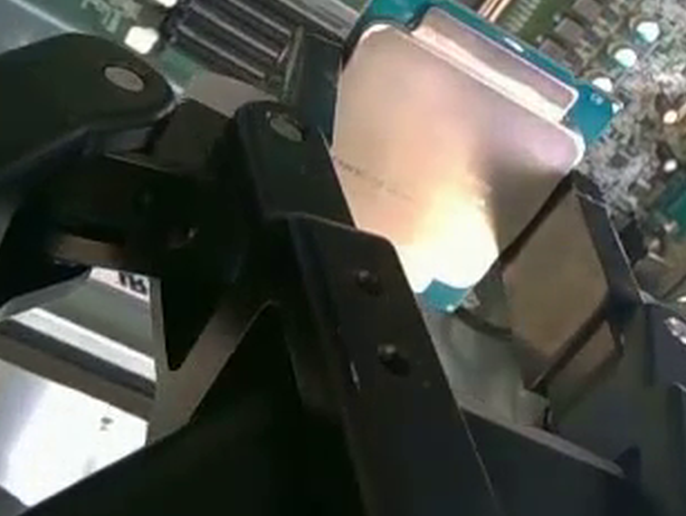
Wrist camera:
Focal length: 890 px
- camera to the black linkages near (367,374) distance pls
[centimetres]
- About 7.6 centimetres.
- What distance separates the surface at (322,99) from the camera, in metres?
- Estimated at 0.126 metres.
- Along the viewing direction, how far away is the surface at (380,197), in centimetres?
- 14.9 centimetres, roughly.
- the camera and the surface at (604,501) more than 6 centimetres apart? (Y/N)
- Y.
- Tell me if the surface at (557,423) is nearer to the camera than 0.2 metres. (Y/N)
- Y.
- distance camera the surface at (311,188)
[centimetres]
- That's 10.1 centimetres.
